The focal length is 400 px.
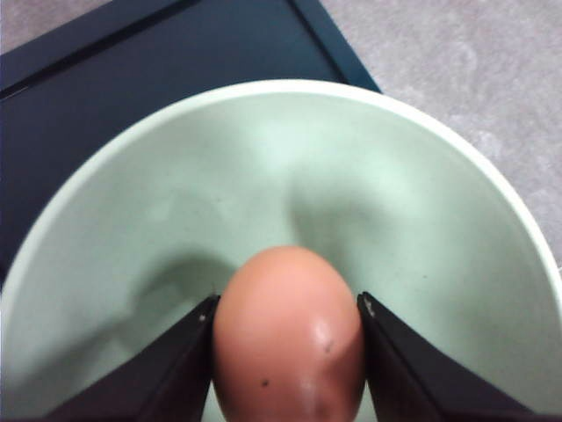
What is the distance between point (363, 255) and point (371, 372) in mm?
44

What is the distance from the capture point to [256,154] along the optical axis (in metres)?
0.118

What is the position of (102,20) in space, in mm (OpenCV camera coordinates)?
(-71, -71, 150)

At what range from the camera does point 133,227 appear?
0.112m

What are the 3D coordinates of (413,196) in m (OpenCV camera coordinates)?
(0.036, -0.004, 0.120)

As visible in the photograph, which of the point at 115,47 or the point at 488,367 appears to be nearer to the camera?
the point at 488,367

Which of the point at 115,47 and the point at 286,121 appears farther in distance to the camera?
the point at 115,47

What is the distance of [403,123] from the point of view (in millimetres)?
102

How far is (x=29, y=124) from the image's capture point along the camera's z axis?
144mm

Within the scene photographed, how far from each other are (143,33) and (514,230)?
146mm

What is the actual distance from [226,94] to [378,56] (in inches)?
3.96

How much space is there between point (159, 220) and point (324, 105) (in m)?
0.058

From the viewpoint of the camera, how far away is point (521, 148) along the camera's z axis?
6.92 inches

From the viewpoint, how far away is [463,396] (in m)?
0.073

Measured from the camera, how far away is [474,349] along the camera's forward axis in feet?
0.383

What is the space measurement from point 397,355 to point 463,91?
0.431 ft

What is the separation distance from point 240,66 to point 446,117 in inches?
3.54

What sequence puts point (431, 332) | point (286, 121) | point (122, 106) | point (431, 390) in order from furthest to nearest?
point (122, 106)
point (431, 332)
point (286, 121)
point (431, 390)

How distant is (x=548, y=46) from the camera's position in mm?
187

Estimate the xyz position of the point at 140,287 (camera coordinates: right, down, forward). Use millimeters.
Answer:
(-47, 24, 124)

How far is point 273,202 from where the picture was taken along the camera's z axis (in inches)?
5.37

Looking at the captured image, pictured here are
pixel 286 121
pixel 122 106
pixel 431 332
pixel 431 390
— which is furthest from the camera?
pixel 122 106

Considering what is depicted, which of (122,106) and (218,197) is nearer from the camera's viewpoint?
(218,197)
